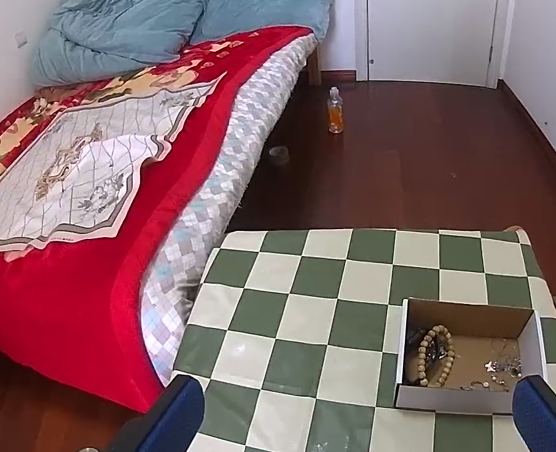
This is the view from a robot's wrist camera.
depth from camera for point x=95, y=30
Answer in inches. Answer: 64.8 inches
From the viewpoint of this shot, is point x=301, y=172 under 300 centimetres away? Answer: yes
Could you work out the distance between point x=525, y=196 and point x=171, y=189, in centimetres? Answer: 132.3 centimetres
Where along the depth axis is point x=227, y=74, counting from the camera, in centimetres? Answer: 122.8 centimetres
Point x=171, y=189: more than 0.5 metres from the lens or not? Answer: yes
